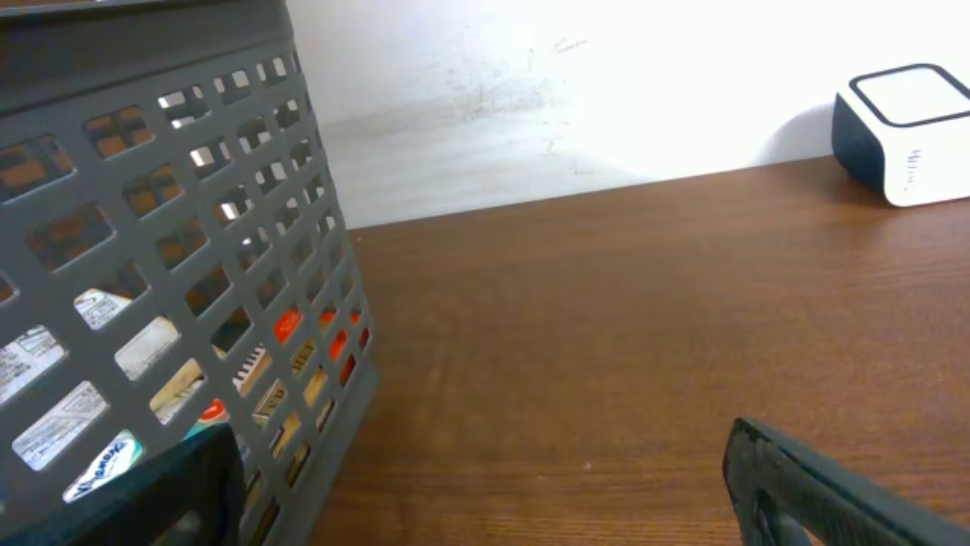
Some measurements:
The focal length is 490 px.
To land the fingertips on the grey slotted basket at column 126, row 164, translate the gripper 12.9 centimeters to the left, 3.1 centimeters up and 10.4 centimeters forward.
